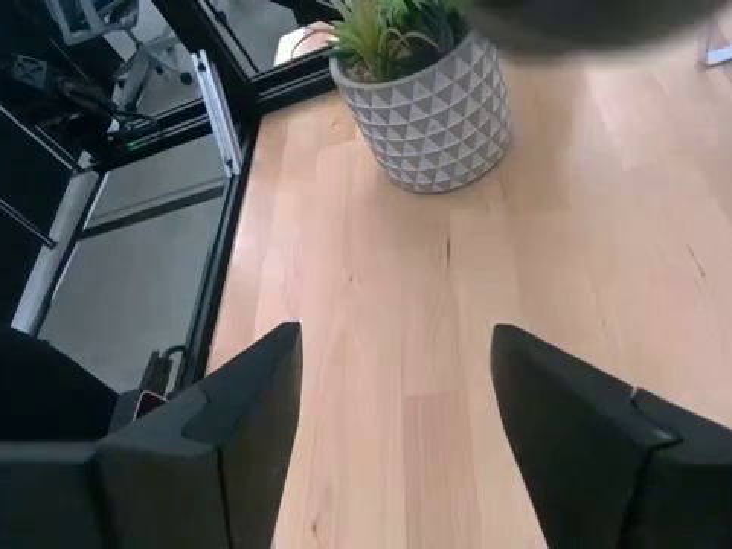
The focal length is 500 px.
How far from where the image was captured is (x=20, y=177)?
248.2 cm

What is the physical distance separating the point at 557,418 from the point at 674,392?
277 millimetres

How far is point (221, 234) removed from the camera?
56.2cm

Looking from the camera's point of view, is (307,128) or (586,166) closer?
(586,166)

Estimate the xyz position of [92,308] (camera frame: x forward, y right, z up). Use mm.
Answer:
(1996, -1131, -142)

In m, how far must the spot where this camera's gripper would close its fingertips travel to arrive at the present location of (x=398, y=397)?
0.268

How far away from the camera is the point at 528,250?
40.0 centimetres

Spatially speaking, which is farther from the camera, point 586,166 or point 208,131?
point 208,131

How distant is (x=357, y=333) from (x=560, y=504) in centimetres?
33.8

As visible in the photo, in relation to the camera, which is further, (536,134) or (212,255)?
(212,255)

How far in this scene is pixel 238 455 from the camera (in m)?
0.061

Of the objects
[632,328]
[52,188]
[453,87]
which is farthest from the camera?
[52,188]

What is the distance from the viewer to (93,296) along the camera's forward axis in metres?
2.043

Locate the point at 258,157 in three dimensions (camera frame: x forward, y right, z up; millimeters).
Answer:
(634, -139, 150)

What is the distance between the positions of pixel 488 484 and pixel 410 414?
71mm

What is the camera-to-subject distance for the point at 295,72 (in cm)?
70.0

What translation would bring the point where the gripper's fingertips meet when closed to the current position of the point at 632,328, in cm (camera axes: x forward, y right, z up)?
(22.5, 17.1, -1.7)

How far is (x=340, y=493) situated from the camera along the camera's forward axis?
34.1 cm

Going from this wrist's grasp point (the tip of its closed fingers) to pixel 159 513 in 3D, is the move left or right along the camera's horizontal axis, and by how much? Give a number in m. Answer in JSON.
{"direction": "left", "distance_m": 0.025}

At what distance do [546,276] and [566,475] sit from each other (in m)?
0.323

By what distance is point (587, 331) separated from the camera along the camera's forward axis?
1.127 feet

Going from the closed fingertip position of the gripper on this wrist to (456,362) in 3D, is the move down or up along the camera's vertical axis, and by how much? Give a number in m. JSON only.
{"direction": "down", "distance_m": 0.045}

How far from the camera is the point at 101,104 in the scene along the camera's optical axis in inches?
29.00

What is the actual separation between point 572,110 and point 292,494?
0.419 metres

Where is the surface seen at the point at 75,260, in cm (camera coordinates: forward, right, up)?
(229.2, -138.0, 6.8)

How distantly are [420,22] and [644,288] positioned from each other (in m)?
0.253

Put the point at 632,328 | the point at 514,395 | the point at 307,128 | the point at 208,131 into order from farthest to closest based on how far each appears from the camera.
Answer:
the point at 208,131
the point at 307,128
the point at 632,328
the point at 514,395
